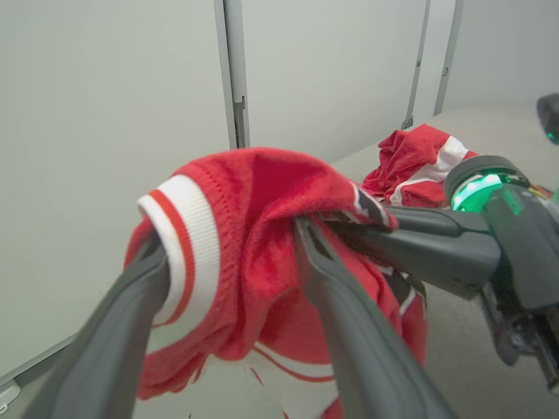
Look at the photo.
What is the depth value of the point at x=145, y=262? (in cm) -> That's 7.9 centimeters.
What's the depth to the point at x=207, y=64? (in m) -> About 0.636 meters from the camera.
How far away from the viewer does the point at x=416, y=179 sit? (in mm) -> That's 472 millimeters.
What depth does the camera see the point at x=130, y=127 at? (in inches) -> 21.8 inches from the camera.
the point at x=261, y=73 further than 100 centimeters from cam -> No
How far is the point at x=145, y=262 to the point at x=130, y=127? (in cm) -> The distance is about 57.9 centimeters.
